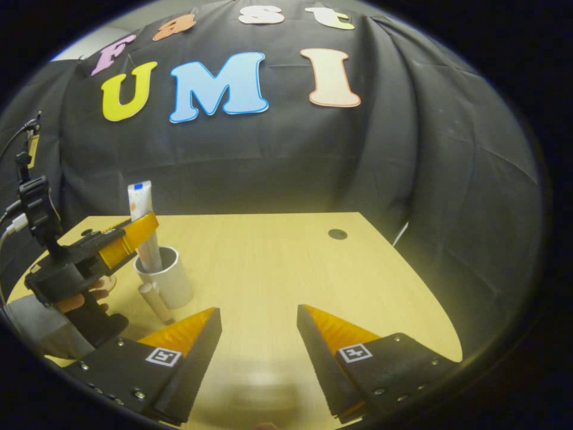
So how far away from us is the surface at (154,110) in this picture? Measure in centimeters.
around 47.3 centimeters

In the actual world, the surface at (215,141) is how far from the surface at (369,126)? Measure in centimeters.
around 51.9 centimeters

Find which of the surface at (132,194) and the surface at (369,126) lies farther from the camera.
the surface at (369,126)

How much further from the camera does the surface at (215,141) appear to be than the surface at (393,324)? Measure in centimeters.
around 31.2 centimeters

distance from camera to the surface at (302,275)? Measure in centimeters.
around 36.9 centimeters

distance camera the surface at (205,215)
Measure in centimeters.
around 61.3 centimeters

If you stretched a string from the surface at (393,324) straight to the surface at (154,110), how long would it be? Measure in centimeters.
around 95.4 centimeters

